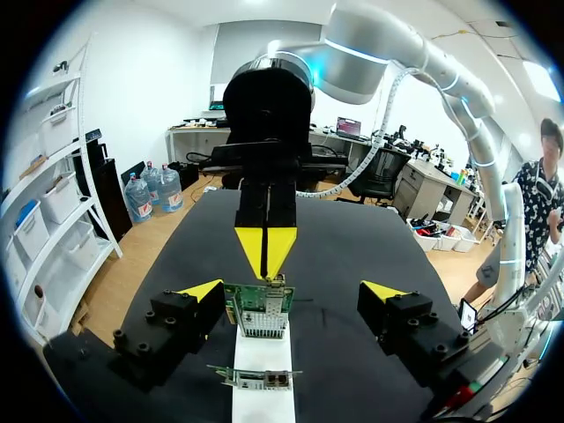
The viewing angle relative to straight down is 57°.
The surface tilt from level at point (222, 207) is 0°.
